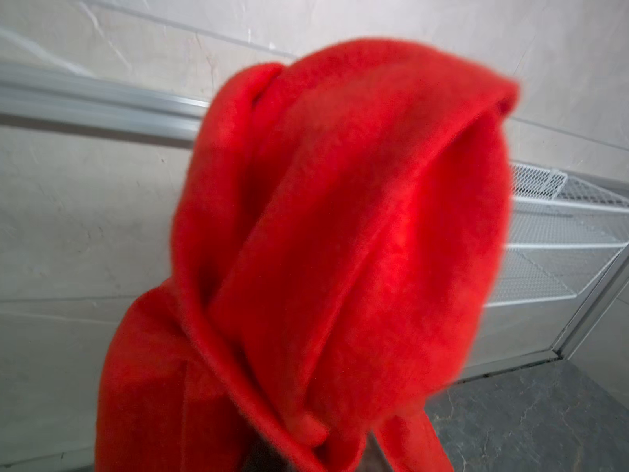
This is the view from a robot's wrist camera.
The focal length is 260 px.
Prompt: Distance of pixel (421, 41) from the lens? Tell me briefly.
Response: 10.2 inches from the camera.

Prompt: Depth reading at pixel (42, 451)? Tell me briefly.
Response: About 14.2 inches.

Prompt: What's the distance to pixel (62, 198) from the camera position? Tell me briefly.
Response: 9.3 inches, roughly.

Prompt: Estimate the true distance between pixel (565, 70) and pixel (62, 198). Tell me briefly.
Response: Estimated: 23.0 inches.

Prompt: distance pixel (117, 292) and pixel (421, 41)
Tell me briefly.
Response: roughly 15.9 inches

